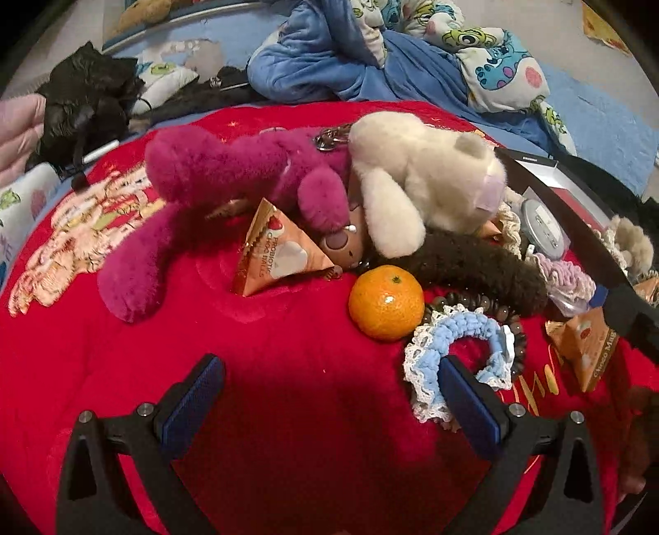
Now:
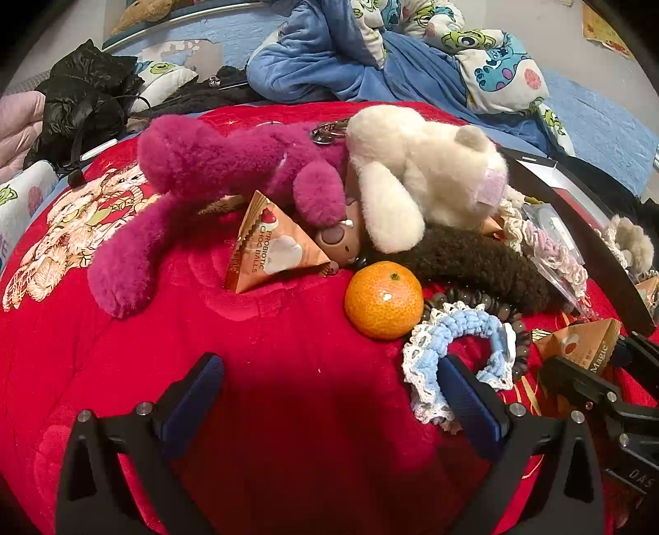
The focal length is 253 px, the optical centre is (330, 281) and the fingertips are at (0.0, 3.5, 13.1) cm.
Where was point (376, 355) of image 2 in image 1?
[378, 355]
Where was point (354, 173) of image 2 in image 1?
[356, 179]
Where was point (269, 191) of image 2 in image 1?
[274, 196]
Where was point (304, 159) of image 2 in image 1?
[307, 165]
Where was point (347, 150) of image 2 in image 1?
[350, 156]
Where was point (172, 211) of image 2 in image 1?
[180, 217]
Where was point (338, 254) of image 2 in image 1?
[342, 258]
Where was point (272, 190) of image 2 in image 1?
[277, 195]
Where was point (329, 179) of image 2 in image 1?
[332, 185]
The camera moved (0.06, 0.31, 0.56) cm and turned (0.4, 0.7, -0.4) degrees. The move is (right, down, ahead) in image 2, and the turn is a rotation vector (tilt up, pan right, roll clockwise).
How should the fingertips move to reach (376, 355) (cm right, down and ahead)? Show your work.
In image 1: (378, 355)
Lens distortion: small
Without the rotation = (378, 355) rotated by (-0.4, -0.7, 0.4) degrees = (374, 357)
Disparity in x = 374 - 376 = -2 px, too small to triangulate
Depth ≈ 11.0 cm
Right of the camera ≈ 2.1 cm
Down from the camera ≈ 3.4 cm
From the fingertips = (right, down, depth) - fingertips = (2.1, 3.4, 11.0) - (0.0, 3.5, 13.1) = (2.1, -0.1, -2.1) cm
Would the fingertips close on that exact spot? maybe
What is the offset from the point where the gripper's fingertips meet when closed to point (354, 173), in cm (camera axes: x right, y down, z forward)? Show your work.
In image 1: (356, 179)
Lens distortion: small
Without the rotation = (356, 179) rotated by (-0.4, -0.7, 0.4) degrees = (354, 181)
Disparity in y = 181 - 173 = 8 px, too small to triangulate
Depth ≈ 14.1 cm
Right of the camera ≈ 1.4 cm
Down from the camera ≈ -6.4 cm
From the fingertips = (right, down, depth) - fingertips = (1.4, -6.4, 14.1) - (0.0, 3.5, 13.1) = (1.4, -9.9, 1.0) cm
Would the fingertips close on that exact spot? no
